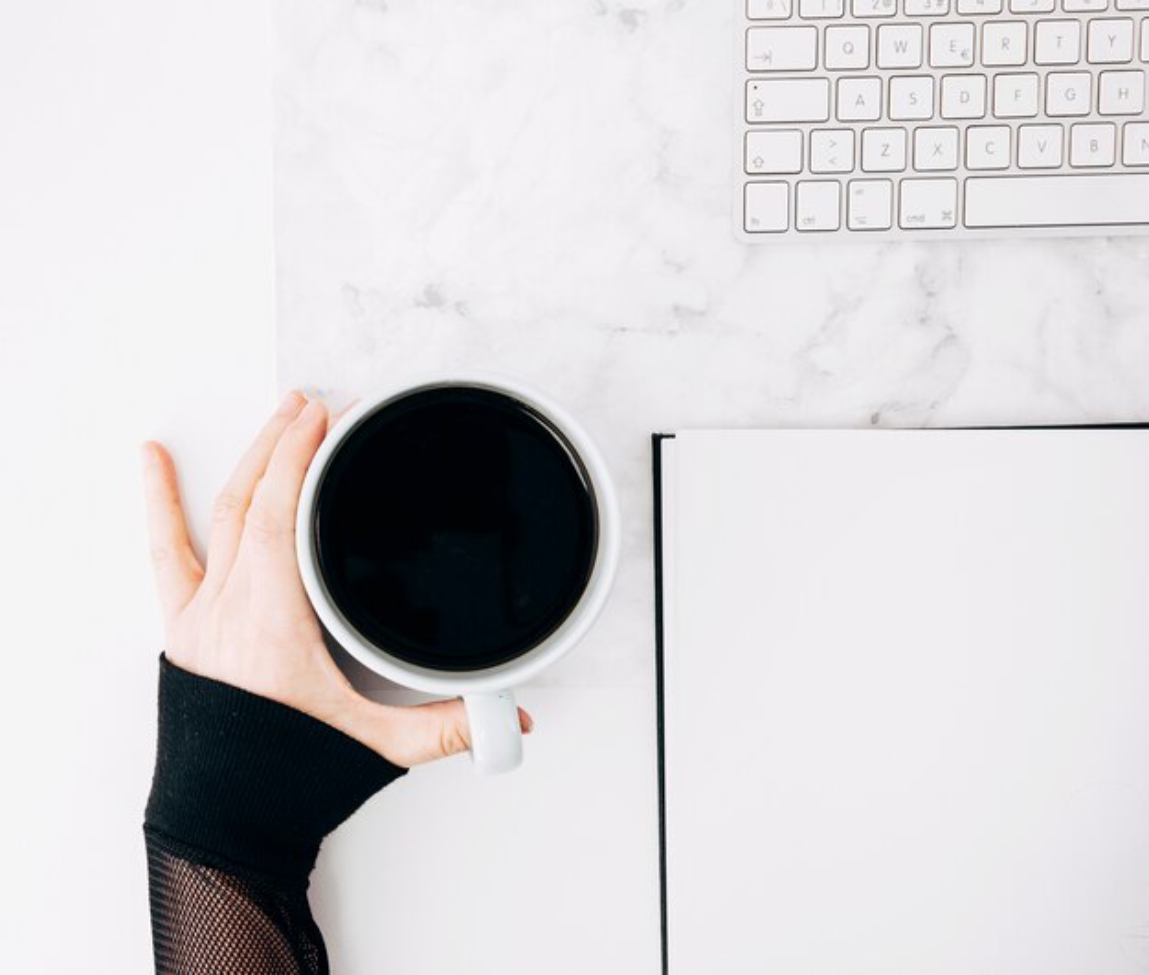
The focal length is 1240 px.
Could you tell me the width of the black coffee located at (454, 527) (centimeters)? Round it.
Around 9 cm.

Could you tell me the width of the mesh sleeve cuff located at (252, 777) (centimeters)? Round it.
Around 7 cm.

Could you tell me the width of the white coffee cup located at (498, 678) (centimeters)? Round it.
Around 10 cm.

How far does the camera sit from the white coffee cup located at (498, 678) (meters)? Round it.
Around 0.40 m.

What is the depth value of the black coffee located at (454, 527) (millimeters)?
Around 410 mm.

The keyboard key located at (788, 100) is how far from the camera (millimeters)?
Around 449 mm.

